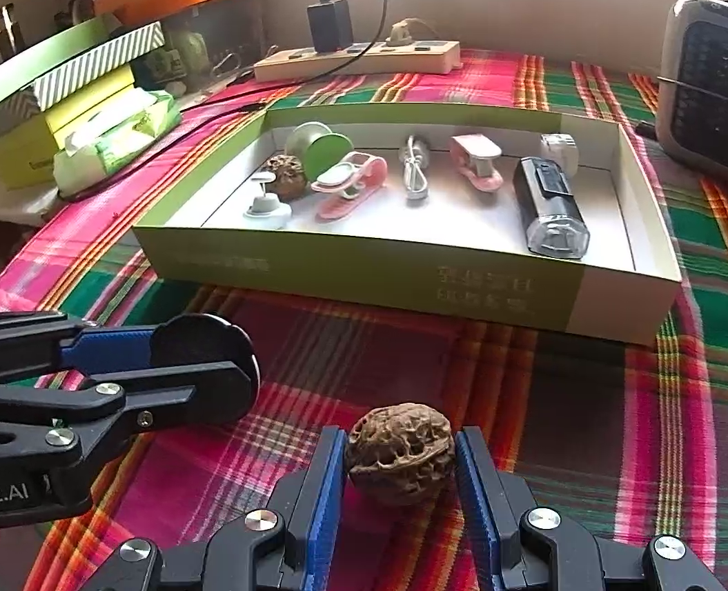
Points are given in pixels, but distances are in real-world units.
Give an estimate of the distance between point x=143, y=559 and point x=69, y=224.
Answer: 35 cm
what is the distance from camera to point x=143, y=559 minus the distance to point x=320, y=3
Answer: -37 cm
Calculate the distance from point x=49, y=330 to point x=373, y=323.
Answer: 13 cm
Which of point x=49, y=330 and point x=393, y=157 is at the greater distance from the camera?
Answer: point x=393, y=157
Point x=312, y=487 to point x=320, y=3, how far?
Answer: 53 cm
